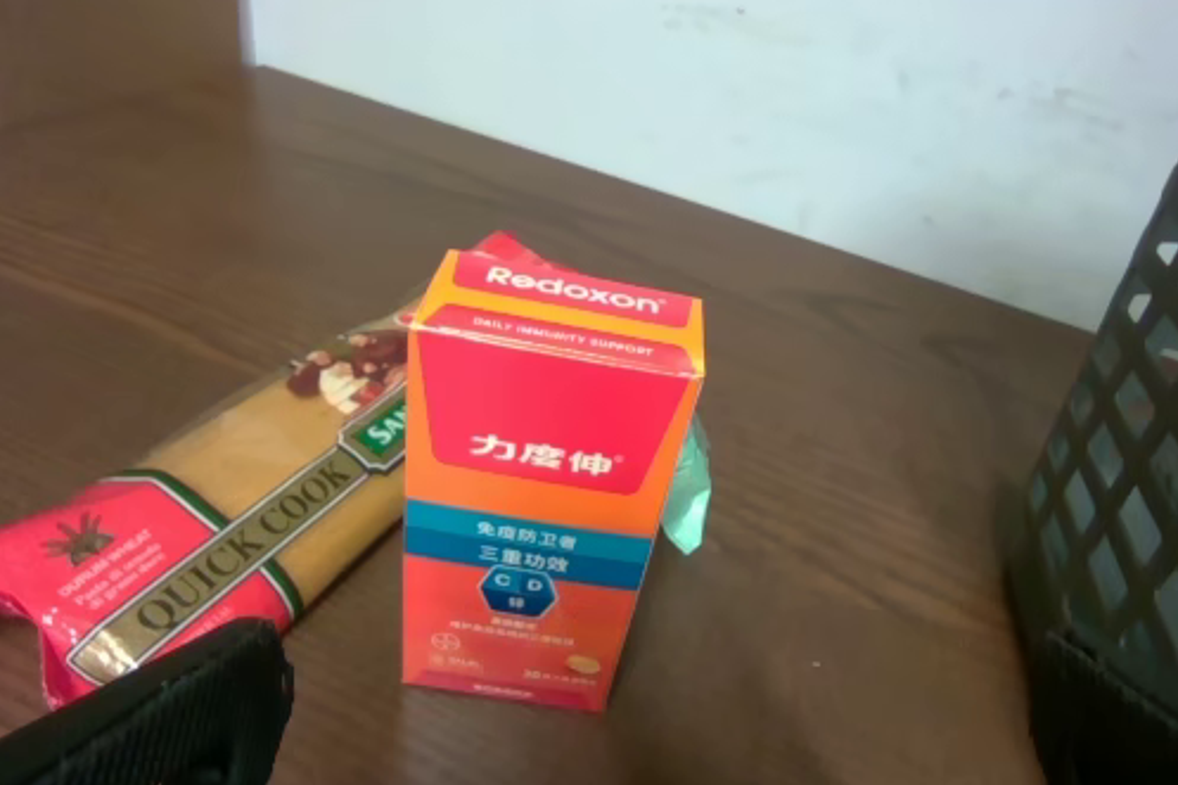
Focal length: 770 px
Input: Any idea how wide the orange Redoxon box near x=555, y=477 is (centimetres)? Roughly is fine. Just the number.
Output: 7
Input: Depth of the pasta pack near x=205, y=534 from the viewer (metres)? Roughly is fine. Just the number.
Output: 0.25
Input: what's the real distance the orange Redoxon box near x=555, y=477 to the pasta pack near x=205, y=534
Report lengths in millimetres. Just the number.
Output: 132
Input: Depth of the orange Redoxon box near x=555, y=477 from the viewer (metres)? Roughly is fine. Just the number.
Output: 0.20
